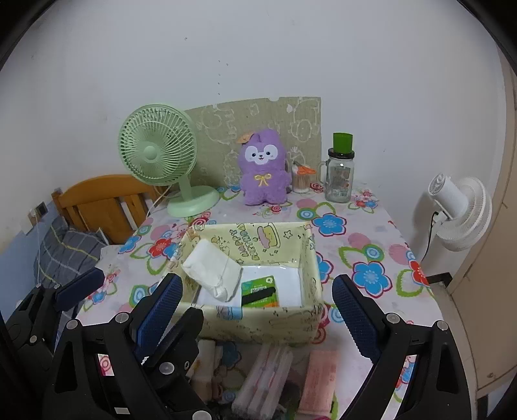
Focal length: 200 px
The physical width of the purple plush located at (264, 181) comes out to twelve centimetres.
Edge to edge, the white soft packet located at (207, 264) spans nine centimetres.
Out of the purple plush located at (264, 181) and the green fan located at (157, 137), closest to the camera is the green fan.
